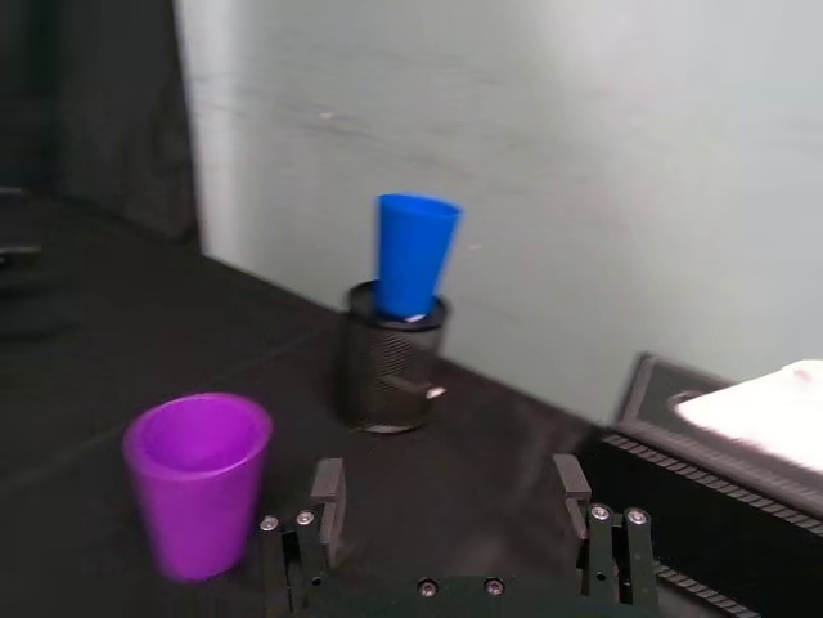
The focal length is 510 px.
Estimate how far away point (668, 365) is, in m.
0.39
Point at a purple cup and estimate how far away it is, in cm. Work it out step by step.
Position in the image: (193, 449)
Opposite edges: (185, 396), (234, 563)
Span in the image = sqrt((234 - 185)^2 + (563 - 396)^2) = 174 px
Physical span ≈ 9.3 cm
Distance = focal length * physical span / span in the image = 510 * 9.3 / 174 = 27.3 cm
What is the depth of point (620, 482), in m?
0.30
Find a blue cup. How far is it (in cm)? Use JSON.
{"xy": [418, 224], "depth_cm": 34.5}
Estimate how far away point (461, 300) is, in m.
0.81
